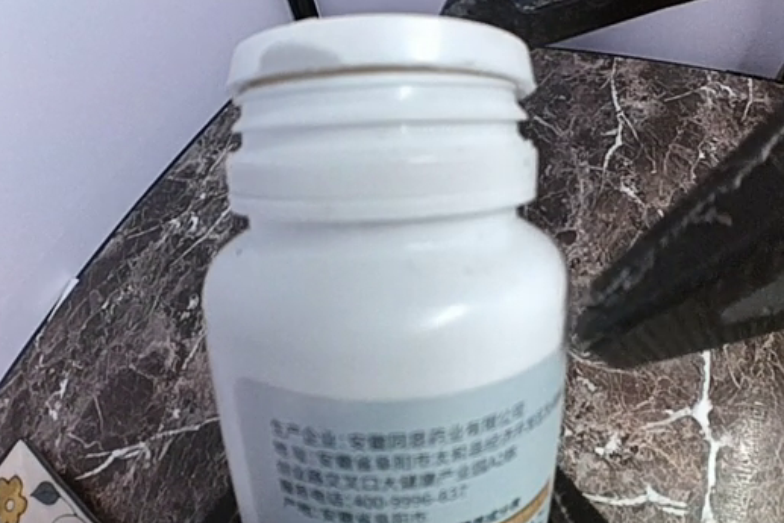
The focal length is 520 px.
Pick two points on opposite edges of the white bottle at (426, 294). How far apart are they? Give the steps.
Physical size ≈ 4.2 cm
Edge pixels: (205, 294), (564, 294)
Size in pixels = 564 − 205 = 359 px
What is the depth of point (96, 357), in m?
0.424
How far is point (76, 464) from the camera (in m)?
0.347
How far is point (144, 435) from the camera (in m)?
0.360
